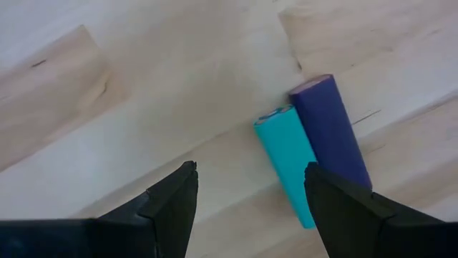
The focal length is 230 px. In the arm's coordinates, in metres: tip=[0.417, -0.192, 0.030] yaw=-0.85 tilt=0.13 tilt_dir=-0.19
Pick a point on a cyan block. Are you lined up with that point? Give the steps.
Cyan block: pixel (288, 161)
Spot straight below the gripper: (242, 148)
Error right in the picture ≈ 0.024 m
Error up in the picture ≈ -0.003 m
Picture right, in the arm's axes = (cos(yaw), sin(yaw)) = (cos(-0.85), sin(-0.85)) = (0.660, -0.751)
Picture up, in the arm's axes = (-sin(yaw), cos(yaw)) = (0.751, 0.660)
Move = error right × picture right + error up × picture up = 0.024 × (0.660, -0.751) + (-0.003) × (0.751, 0.660) = (0.014, -0.020) m
New position = tip + move = (0.417, -0.192) + (0.014, -0.020) = (0.431, -0.212) m
Distance to move = √(0.014² + (-0.020)²) = 0.024 m
Lined up (within 0.02 m)? 0.024 ≥ 0.02, so no
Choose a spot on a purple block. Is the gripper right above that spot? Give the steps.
Purple block: pixel (330, 129)
Spot straight below the gripper: (242, 148)
Error right in the picture ≈ 0.047 m
Error up in the picture ≈ 0.014 m
Picture right, in the arm's axes = (cos(yaw), sin(yaw)) = (cos(-0.85), sin(-0.85)) = (0.660, -0.751)
Picture up, in the arm's axes = (-sin(yaw), cos(yaw)) = (0.751, 0.660)
Move = error right × picture right + error up × picture up = 0.047 × (0.660, -0.751) + 0.014 × (0.751, 0.660) = (0.042, -0.026) m
New position = tip + move = (0.417, -0.192) + (0.042, -0.026) = (0.459, -0.218) m
Distance to move = √(0.042² + (-0.026)²) = 0.049 m
Lined up (within 0.02 m)? 0.049 ≥ 0.02, so no
